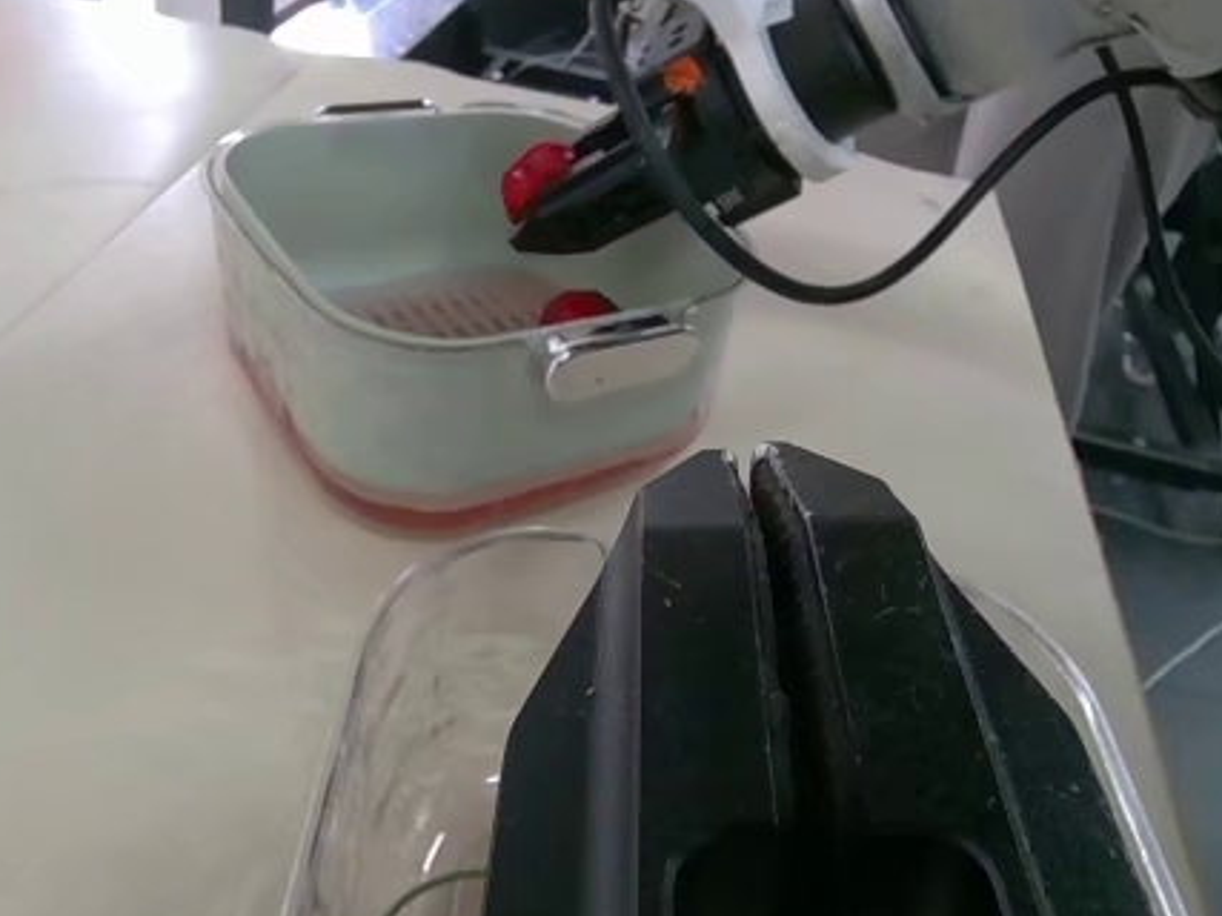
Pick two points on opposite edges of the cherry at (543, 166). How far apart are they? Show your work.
Actual size ≈ 2.7 cm
Endpoints: (505, 203), (565, 146)
Apparent size = √((565 − 505)² + (203 − 146)²) = 83 px
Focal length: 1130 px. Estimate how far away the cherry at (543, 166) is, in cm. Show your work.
Distance from the camera = focal length × actual size ÷ apparent size = 1130 × 2.7 ÷ 83 = 36.8 cm
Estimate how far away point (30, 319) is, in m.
0.401
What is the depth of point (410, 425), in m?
0.309
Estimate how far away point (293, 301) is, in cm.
30.2
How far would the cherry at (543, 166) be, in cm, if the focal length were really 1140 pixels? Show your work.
Distance from the camera = focal length × actual size ÷ apparent size = 1140 × 2.7 ÷ 83 = 37.1 cm
